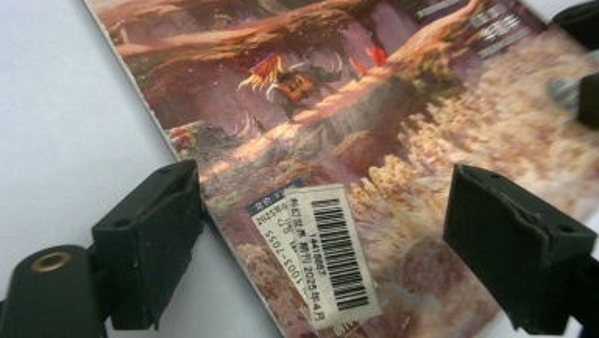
What's the z-distance of the magazine at (336, 117) from the camera in cm?
12.3 cm
What's farther from the viewpoint: point (503, 223) or point (11, 176)?
Point (11, 176)
Estimate depth: point (484, 24). In cm, please.
16.7 cm
